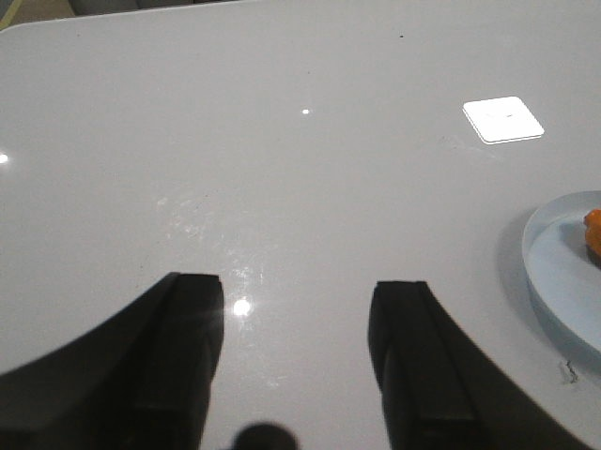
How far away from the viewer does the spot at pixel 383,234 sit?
Approximately 43.4 cm.
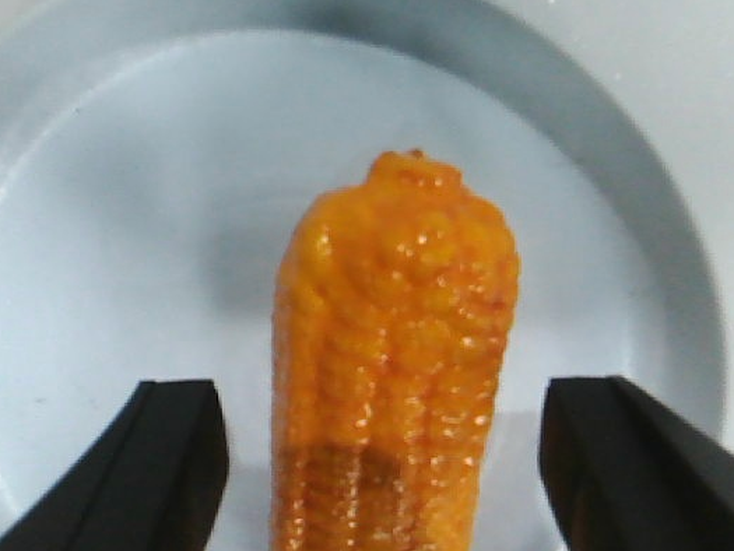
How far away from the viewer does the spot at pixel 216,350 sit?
Approximately 16.4 cm.
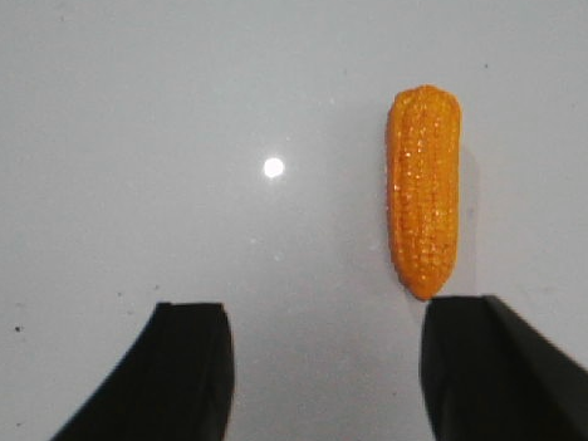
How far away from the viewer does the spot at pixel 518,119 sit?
Approximately 40.4 cm.
